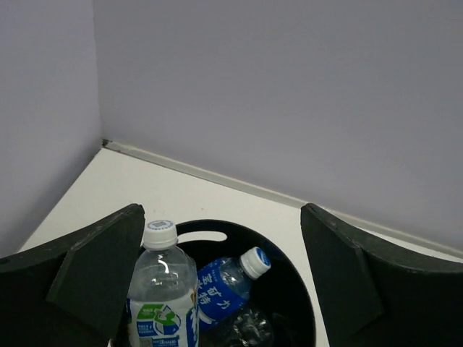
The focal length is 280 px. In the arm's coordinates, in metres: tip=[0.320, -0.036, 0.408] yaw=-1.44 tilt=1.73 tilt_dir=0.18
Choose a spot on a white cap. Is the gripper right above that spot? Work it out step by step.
White cap: at (256, 264)
Where the gripper would land: (176, 320)
Offset right in the picture ≈ 0.080 m
Offset up in the picture ≈ 0.073 m
Picture right, in the arm's axes = (cos(yaw), sin(yaw)) = (cos(-1.44), sin(-1.44)) = (0.130, -0.991)
Picture up, in the arm's axes = (-sin(yaw), cos(yaw)) = (0.991, 0.130)
Move = offset right × picture right + offset up × picture up = 0.080 × (0.130, -0.991) + 0.073 × (0.991, 0.130) = (0.083, -0.070) m
Target = tip + move = (0.320, -0.036) + (0.083, -0.070) = (0.403, -0.106) m
Length of the move = √(0.083² + (-0.070)²) = 0.109 m
Lined up (within 0.02 m)? 0.109 ≥ 0.02, so no
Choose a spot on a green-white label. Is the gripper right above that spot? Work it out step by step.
Green-white label: at (158, 324)
Where the gripper would land: (176, 320)
Offset right in the picture ≈ -0.014 m
Offset up in the picture ≈ -0.002 m
Picture right, in the arm's axes = (cos(yaw), sin(yaw)) = (cos(-1.44), sin(-1.44)) = (0.130, -0.991)
Picture up, in the arm's axes = (-sin(yaw), cos(yaw)) = (0.991, 0.130)
Move = offset right × picture right + offset up × picture up = -0.014 × (0.130, -0.991) + (-0.002) × (0.991, 0.130) = (-0.004, 0.014) m
Target = tip + move = (0.320, -0.036) + (-0.004, 0.014) = (0.316, -0.022) m
Length of the move = √((-0.004)² + 0.014²) = 0.015 m
Lined up (within 0.02 m)? 0.015 < 0.02, so yes
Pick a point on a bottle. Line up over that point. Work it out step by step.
Bottle: at (161, 296)
Where the gripper would land: (176, 320)
Offset right in the picture ≈ -0.018 m
Offset up in the picture ≈ 0.011 m
Picture right, in the arm's axes = (cos(yaw), sin(yaw)) = (cos(-1.44), sin(-1.44)) = (0.130, -0.991)
Picture up, in the arm's axes = (-sin(yaw), cos(yaw)) = (0.991, 0.130)
Move = offset right × picture right + offset up × picture up = -0.018 × (0.130, -0.991) + 0.011 × (0.991, 0.130) = (0.009, 0.019) m
Target = tip + move = (0.320, -0.036) + (0.009, 0.019) = (0.329, -0.017) m
Length of the move = √(0.009² + 0.019²) = 0.021 m
Already lined up (within 0.02 m)? 0.021 ≥ 0.02, so no
